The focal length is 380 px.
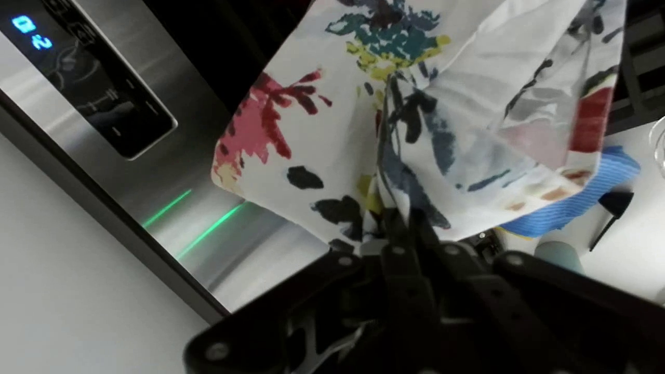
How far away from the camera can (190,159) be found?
0.396 metres

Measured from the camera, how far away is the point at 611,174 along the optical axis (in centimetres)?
42.6

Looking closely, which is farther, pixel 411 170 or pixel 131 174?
pixel 131 174

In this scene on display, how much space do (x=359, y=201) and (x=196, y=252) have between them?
264 mm

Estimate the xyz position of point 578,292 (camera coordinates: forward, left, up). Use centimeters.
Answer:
(10.3, -6.6, -2.8)

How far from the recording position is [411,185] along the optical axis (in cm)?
16.2

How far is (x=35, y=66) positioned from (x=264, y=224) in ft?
0.833

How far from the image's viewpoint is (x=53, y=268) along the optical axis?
0.379 metres

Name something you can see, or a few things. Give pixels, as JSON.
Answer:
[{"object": "gathered towel", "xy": [322, 140]}]

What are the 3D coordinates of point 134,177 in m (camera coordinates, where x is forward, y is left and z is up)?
(0.359, 0.188, 0.011)

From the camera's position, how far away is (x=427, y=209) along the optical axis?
0.163 meters

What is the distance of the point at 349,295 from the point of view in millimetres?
120

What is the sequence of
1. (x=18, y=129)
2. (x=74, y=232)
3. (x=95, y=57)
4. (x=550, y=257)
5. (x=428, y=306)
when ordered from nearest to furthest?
(x=428, y=306) < (x=18, y=129) < (x=95, y=57) < (x=74, y=232) < (x=550, y=257)

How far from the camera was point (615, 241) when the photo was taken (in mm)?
508

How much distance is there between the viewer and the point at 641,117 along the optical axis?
38.1 cm

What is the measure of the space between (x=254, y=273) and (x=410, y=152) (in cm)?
31.3

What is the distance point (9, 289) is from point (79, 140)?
0.525 ft

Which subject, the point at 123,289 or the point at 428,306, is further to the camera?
the point at 123,289
